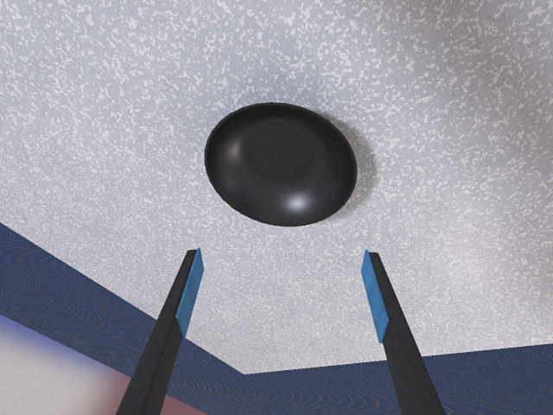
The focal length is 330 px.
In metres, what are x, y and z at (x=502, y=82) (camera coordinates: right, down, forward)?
(0.216, -0.119, 0.313)

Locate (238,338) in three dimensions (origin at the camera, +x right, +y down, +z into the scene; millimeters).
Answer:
(-94, 326, 816)

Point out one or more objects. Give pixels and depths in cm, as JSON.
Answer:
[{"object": "bowl", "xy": [280, 164], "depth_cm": 41.8}]

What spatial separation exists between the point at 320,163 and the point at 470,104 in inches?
6.59

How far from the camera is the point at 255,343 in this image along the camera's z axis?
822 mm

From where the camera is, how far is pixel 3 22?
35.1 centimetres

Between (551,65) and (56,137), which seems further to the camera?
(56,137)

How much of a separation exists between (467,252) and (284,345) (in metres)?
0.493

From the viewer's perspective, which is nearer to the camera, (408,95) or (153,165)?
(408,95)

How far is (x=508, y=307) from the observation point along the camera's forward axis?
1.816 feet

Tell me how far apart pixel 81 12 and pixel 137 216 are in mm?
302

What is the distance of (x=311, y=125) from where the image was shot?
36.6cm

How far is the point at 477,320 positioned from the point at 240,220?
466 millimetres

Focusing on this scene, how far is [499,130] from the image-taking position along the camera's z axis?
0.345 metres

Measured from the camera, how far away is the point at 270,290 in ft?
2.088

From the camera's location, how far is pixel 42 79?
391mm

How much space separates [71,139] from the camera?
450 mm
